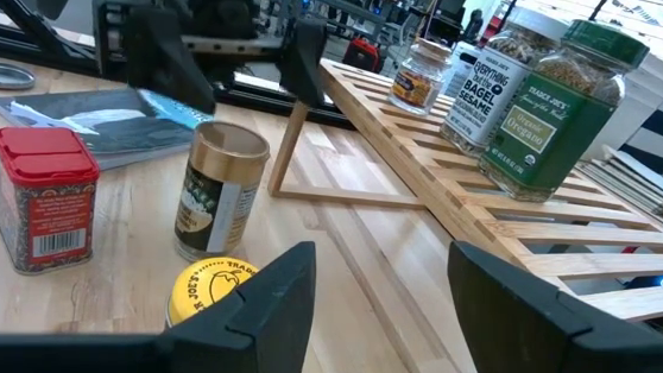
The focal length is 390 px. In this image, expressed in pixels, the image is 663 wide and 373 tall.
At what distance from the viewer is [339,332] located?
1.063ft

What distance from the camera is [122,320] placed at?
26.5 cm

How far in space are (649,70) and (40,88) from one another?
4.281ft

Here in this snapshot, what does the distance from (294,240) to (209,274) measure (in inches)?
8.95

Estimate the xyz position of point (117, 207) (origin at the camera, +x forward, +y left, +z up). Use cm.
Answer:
(35.5, 19.5, -1.9)

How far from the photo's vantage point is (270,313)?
0.209ft

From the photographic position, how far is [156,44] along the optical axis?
256 millimetres

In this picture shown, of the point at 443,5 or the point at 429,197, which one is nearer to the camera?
the point at 429,197

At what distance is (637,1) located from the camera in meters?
4.951

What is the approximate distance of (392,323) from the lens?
1.164 ft

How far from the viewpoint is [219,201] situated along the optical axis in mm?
300

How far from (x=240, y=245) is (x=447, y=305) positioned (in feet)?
0.744

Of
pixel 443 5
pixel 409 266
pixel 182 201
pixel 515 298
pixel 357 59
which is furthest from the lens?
pixel 357 59

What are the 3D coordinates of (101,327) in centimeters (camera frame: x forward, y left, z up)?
(25.5, 15.2, -9.3)

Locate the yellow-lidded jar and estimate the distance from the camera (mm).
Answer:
(209, 283), 178 mm

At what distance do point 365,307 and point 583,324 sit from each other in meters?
0.316

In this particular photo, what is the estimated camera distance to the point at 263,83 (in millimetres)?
767

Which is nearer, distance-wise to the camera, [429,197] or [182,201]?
[429,197]
